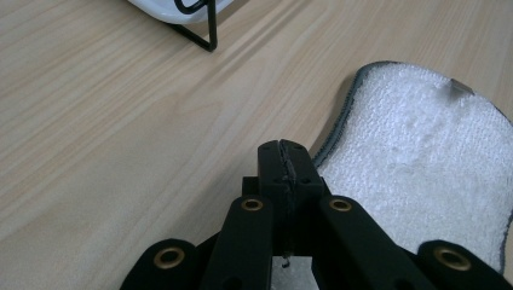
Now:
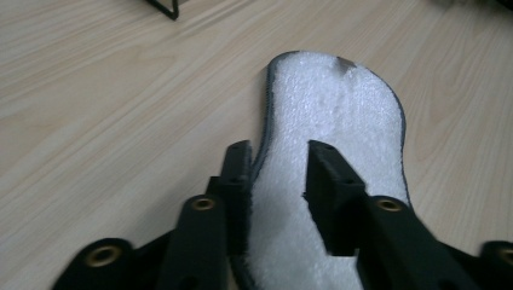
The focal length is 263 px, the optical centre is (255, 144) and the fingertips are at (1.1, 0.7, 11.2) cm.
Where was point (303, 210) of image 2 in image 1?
out of view
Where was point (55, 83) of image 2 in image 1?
[84, 162]
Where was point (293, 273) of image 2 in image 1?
out of view
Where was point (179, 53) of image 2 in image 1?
[224, 97]
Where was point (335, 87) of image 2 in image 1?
[435, 112]
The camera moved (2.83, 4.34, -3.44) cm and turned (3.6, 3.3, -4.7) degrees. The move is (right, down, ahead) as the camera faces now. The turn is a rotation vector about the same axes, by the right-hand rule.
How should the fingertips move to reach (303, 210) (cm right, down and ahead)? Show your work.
Match in image 1: out of view, so can't triangulate
Estimated depth ≈ 11.7 cm
Right of the camera = (x - centre x) * depth / focal length = (303 - 255) * 11.7 / 263 = 2.1 cm
Down from the camera = (y - centre y) * depth / focal length = (210 - 144) * 11.7 / 263 = 2.9 cm
Offset = (right, down, depth) - fingertips = (2.1, 2.9, 11.7) - (1.1, 0.7, 11.2) = (1.0, 2.2, 0.5) cm
If I closed now, would that point be between the fingertips? no
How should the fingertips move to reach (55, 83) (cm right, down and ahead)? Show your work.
Match in image 1: (84, 162)
Lens distortion: small
With the camera's turn undone = (84, 162) rotated by (-3.6, -3.3, 4.7) degrees = (59, 164)
Shift in y = 164 - 83 = 81 px
Pixels from centre = 164 - 144 = 20 px
Depth = (focal length * move down - pixels from centre * move ahead) / shift = (263 * 4.34 - 20 * (-3.44)) / 81 = (1141.42 - (-68.8)) / 81 = 1210.22 / 81 = 14.9 cm
Right of the camera ≈ -11.5 cm
Down from the camera ≈ -3.5 cm
Offset = (right, down, depth) - fingertips = (-11.5, -3.5, 14.9) - (1.1, 0.7, 11.2) = (-12.6, -4.2, 3.7) cm
If I closed now, would that point be between the fingertips? no
